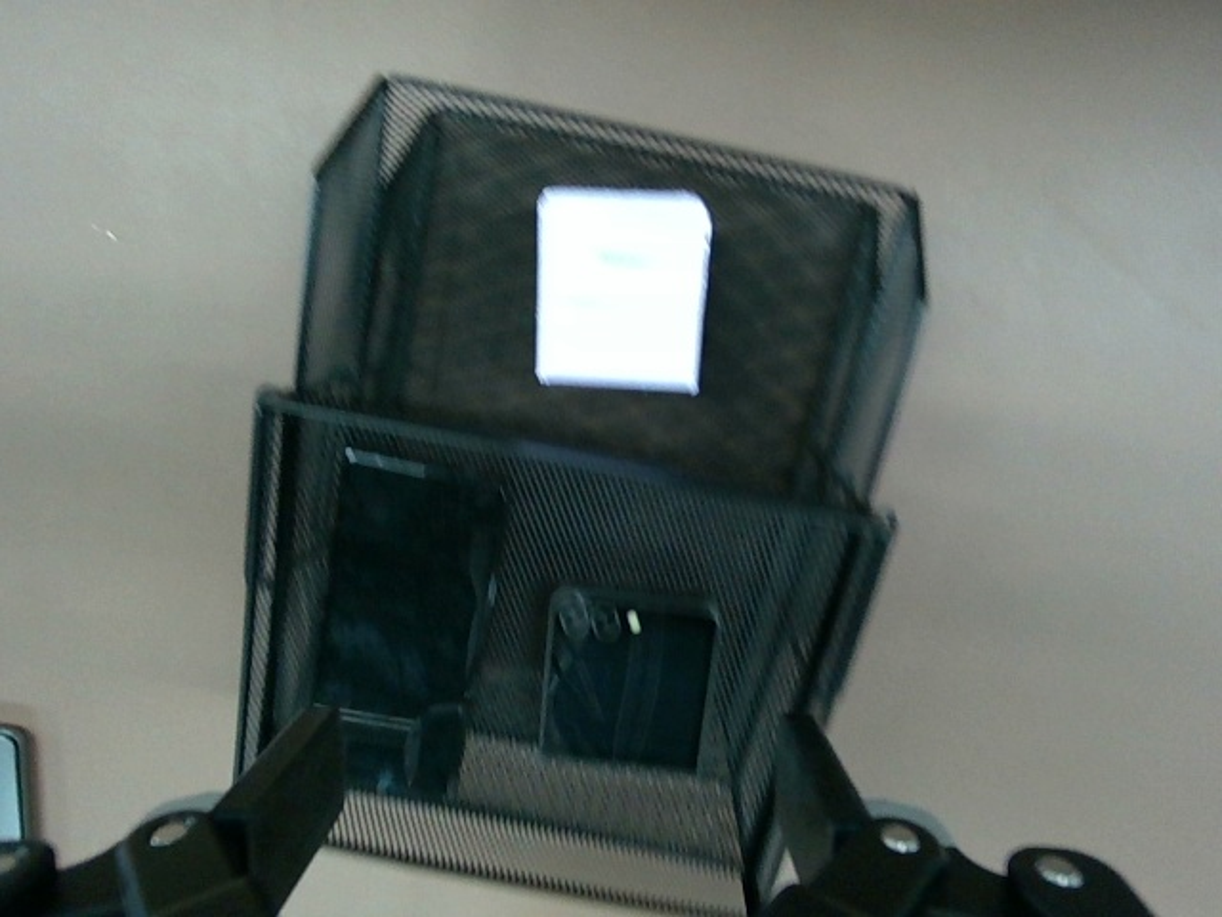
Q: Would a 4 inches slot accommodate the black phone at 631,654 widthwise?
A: yes
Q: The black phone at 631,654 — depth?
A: 31.0 centimeters.
